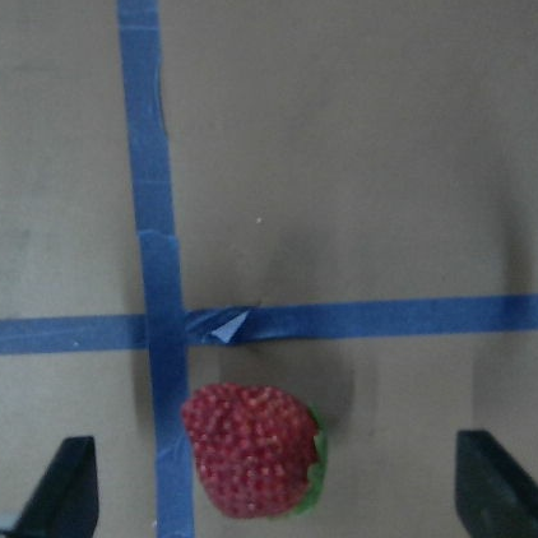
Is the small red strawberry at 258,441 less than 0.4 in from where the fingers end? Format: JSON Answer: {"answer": false}
